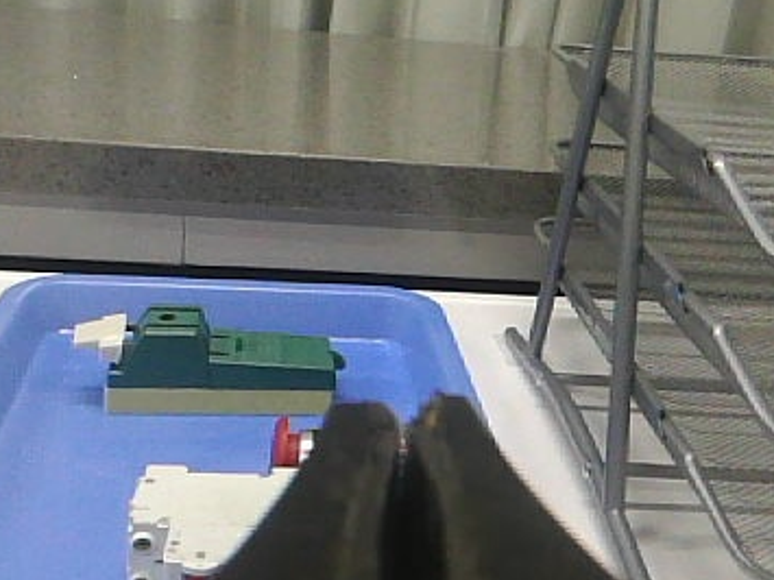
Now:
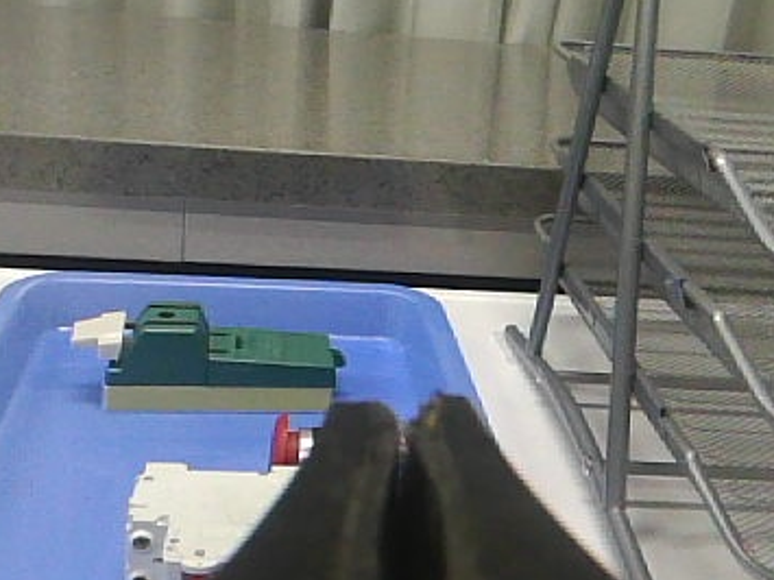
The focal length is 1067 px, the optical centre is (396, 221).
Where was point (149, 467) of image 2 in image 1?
[150, 469]
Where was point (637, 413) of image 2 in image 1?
[636, 415]
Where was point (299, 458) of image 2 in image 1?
[300, 460]
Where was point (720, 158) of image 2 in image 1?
[719, 161]
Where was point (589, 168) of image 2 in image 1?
[589, 171]
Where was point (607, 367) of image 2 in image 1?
[606, 369]
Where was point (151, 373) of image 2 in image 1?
[152, 376]
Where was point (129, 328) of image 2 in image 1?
[130, 330]
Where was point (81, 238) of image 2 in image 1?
[82, 241]
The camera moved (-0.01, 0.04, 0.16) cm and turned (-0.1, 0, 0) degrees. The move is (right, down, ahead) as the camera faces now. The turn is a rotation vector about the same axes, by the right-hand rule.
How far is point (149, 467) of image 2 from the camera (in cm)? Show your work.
In image 1: (150, 469)
Lens distortion: small
Corrected for the turn = (150, 469) rotated by (0.1, 0, 0) degrees = (150, 467)
Disparity in x = 150 - 149 = 1 px, too small to triangulate
Depth by eye ≈ 44.2 cm
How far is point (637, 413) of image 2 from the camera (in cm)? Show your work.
In image 1: (636, 415)
Lens distortion: small
Corrected for the turn = (636, 415) rotated by (0.1, 0, 0) degrees = (636, 413)
Disparity in x = 636 - 637 = -1 px, too small to triangulate
Depth by eye ≈ 56.9 cm
